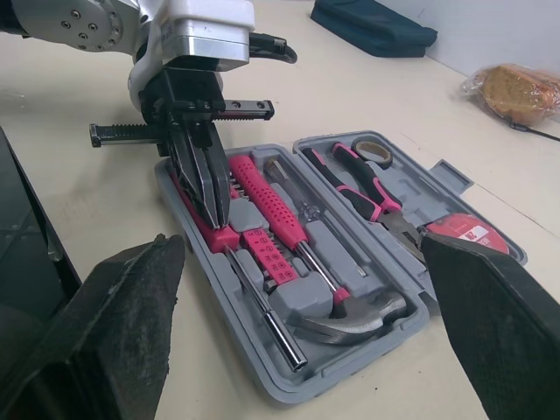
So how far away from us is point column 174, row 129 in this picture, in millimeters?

Around 216mm

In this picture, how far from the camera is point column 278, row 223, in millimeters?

Around 242mm

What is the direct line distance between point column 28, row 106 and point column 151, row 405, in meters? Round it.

Around 0.34m

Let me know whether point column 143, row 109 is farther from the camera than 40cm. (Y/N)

N

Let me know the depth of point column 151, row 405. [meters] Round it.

Around 0.07m

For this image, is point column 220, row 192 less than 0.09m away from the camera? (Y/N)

N

